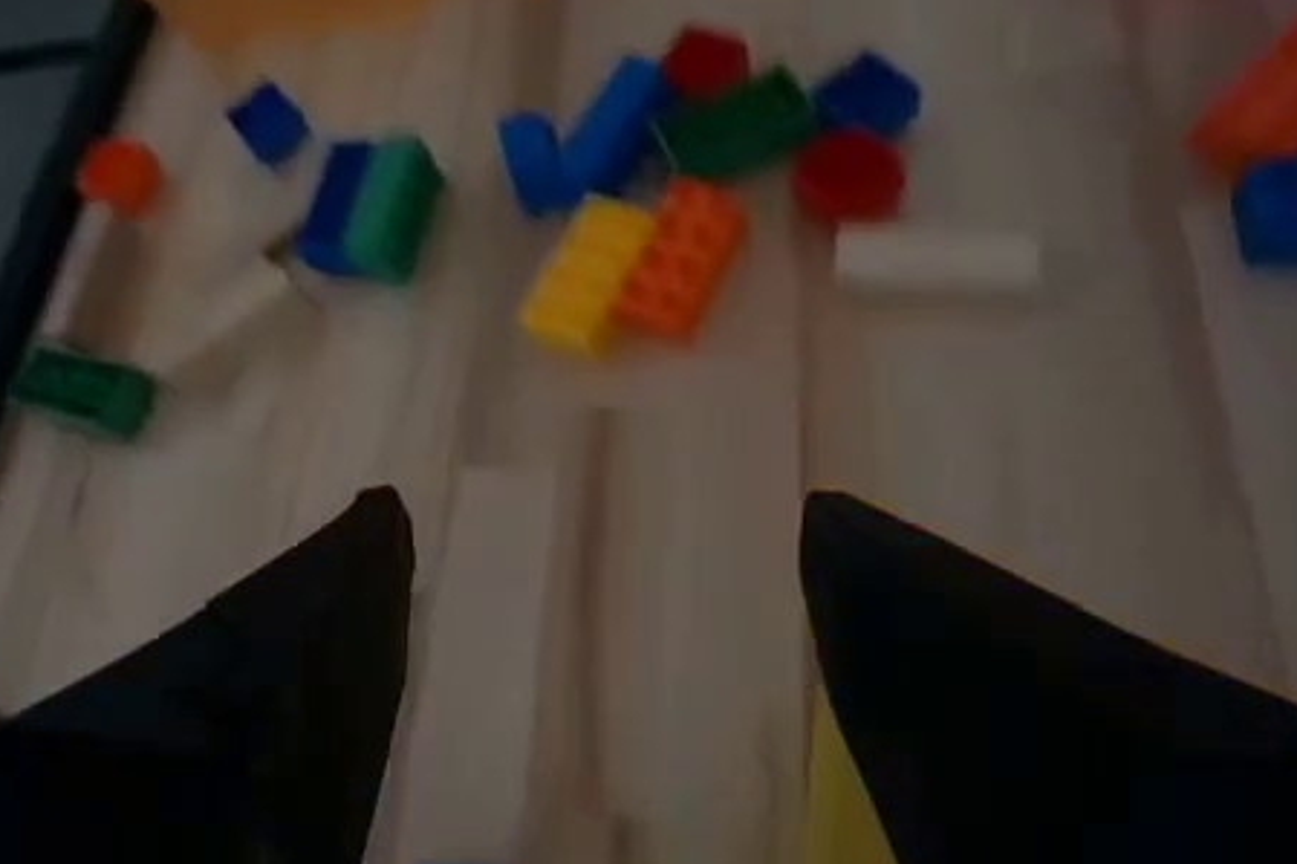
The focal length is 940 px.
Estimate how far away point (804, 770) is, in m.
0.300
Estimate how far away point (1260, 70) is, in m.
0.343
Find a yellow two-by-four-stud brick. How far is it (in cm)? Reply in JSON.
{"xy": [564, 313], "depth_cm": 38.0}
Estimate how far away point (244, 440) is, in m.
0.421
